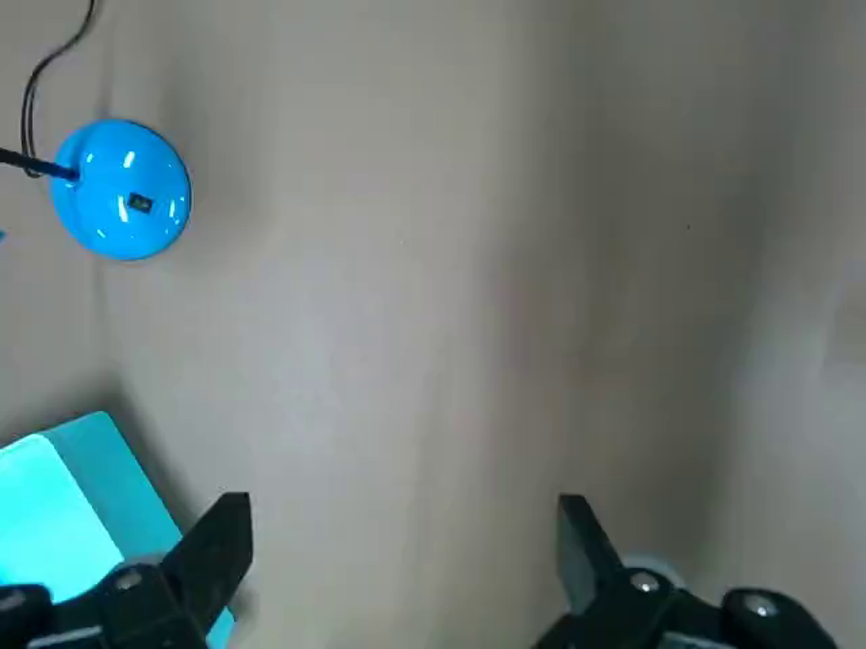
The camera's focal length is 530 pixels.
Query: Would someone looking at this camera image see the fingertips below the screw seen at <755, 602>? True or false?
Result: False.
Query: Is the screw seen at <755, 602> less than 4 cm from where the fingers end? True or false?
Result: False.
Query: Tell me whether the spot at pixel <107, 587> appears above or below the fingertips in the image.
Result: Below.
